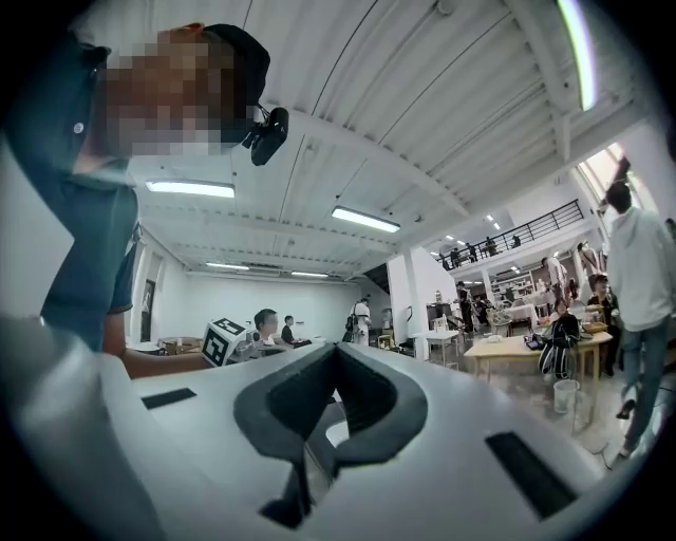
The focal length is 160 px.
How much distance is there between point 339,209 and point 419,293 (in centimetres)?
248.6

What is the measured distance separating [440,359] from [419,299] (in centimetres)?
128.9

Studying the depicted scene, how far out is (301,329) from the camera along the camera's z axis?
5.169 meters

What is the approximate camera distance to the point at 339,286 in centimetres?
612.5

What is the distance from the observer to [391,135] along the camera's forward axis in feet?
4.144

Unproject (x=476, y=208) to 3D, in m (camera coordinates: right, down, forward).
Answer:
(2.332, -0.980, 2.081)

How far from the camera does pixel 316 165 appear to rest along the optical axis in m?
1.616

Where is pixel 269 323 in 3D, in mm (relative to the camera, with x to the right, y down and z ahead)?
(-692, 575, 1465)

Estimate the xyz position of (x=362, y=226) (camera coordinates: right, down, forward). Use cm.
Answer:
(47.2, -78.7, 303.4)

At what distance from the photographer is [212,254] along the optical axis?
356.7cm

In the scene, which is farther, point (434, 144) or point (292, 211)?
point (292, 211)

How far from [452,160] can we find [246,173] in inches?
98.08

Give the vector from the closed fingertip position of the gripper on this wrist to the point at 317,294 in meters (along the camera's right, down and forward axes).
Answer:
(-0.781, 0.964, 5.622)

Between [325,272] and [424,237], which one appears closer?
[424,237]

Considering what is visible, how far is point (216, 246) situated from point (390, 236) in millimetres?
4203

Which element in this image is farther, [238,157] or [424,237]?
[424,237]

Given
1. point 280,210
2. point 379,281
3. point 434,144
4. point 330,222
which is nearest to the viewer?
point 434,144

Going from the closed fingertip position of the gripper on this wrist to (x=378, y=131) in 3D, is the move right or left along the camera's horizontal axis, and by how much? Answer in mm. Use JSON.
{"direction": "right", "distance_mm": 391}

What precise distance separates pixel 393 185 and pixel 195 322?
624.2 cm

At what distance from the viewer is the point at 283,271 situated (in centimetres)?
497.5

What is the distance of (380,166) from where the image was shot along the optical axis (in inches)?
65.22

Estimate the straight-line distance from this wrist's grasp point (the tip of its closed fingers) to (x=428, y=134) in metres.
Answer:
1.985

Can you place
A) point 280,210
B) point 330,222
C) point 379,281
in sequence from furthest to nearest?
1. point 379,281
2. point 330,222
3. point 280,210

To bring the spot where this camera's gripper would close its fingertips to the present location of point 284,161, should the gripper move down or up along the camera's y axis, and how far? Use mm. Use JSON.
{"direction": "up", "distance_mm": 1228}

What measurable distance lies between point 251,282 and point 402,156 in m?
5.371

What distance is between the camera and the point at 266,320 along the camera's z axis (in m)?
1.458

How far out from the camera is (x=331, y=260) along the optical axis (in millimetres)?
4833
